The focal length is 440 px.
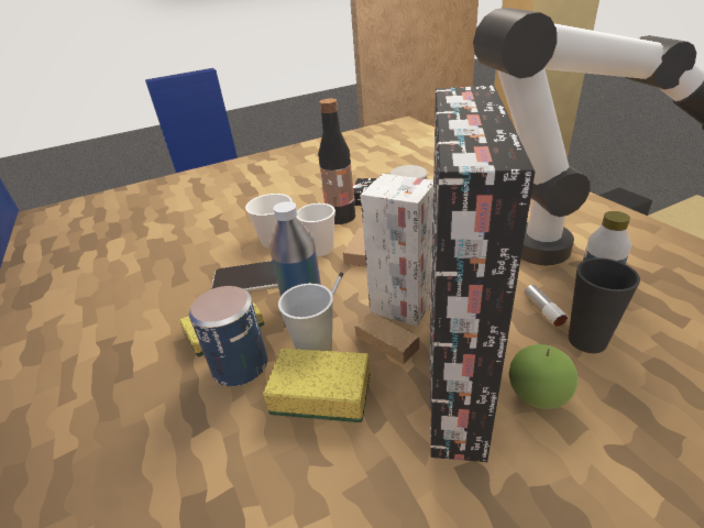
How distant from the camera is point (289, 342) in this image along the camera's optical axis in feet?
2.017

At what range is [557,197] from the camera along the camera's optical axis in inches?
25.26

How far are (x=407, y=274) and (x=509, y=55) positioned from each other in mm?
287

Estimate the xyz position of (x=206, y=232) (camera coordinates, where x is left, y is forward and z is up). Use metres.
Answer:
(0.296, 0.894, 0.064)

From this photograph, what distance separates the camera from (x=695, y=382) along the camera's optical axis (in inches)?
19.93

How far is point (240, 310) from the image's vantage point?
50.8 centimetres

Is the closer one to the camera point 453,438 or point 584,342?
point 453,438

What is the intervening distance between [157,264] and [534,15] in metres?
0.703

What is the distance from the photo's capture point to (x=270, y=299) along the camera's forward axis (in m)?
0.697

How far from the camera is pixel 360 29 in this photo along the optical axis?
1566 millimetres

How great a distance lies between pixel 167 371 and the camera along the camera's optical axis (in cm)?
59.0

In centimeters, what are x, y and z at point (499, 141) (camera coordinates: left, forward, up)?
(-10.5, 31.1, 8.7)

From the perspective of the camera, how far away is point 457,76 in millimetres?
1842

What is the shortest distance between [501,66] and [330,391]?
1.417 feet

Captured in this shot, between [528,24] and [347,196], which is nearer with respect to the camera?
[528,24]

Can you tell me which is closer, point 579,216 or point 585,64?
point 585,64

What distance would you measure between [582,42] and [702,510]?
0.540m
